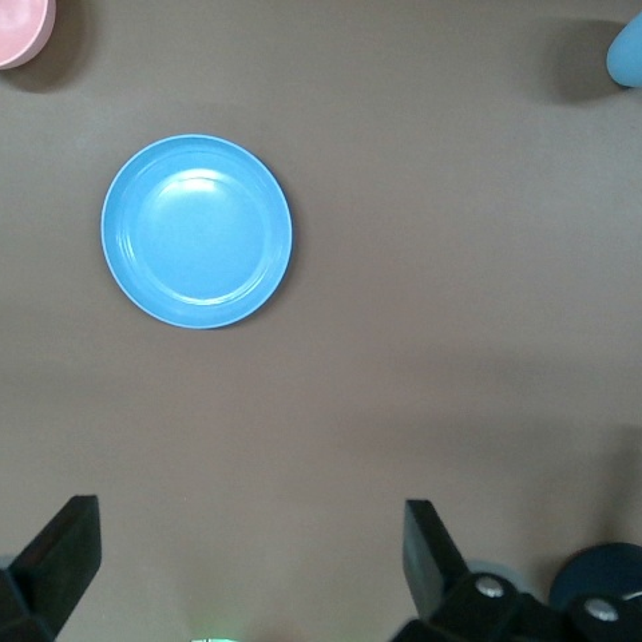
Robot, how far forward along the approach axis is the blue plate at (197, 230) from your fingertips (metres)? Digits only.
0.40
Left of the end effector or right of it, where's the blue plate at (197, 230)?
left
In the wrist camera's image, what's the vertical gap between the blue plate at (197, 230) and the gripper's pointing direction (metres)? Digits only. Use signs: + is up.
0.11
